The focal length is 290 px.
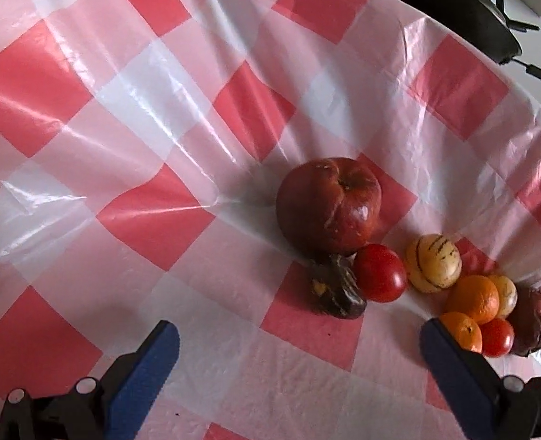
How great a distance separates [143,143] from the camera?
0.484 ft

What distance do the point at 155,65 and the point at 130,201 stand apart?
0.080 meters

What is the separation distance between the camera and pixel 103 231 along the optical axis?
0.148m

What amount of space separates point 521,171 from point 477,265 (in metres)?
0.095

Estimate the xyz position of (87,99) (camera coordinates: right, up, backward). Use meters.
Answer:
(-0.092, 0.060, -0.116)

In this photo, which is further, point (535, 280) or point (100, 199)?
point (535, 280)

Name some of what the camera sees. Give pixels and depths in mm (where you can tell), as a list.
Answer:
- small tomato (380, 273): 167 mm
- black pan (440, 3)
- striped yellow fruit (433, 263): 180 mm
- dark shrivelled fruit (335, 294): 146 mm
- big red apple (330, 210): 161 mm

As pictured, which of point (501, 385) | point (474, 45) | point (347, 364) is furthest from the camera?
point (474, 45)

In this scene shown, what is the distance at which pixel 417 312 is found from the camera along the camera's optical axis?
187 millimetres

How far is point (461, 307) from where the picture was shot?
0.568 ft

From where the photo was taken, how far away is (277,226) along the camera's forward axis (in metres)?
0.200

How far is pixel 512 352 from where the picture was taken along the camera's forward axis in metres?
0.180

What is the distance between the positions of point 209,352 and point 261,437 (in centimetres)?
4.6

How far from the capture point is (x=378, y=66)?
16.4 centimetres

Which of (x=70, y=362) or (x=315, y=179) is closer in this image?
(x=70, y=362)

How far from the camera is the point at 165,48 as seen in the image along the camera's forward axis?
14.7 cm

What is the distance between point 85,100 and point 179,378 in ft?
0.450

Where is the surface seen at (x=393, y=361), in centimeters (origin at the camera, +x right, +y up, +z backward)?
(7.3, -8.5, -15.1)
